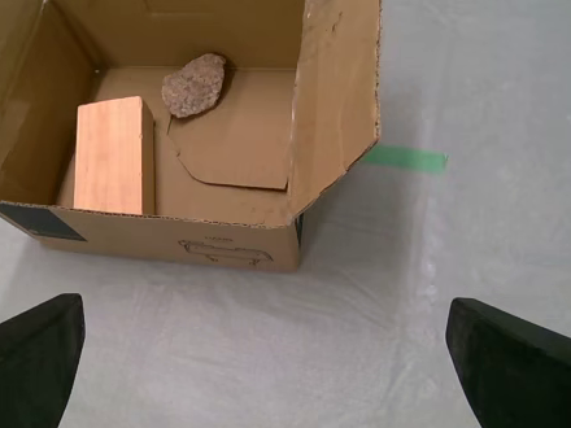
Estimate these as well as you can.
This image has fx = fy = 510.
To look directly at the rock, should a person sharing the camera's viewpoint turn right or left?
left
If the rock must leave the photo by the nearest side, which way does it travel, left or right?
left
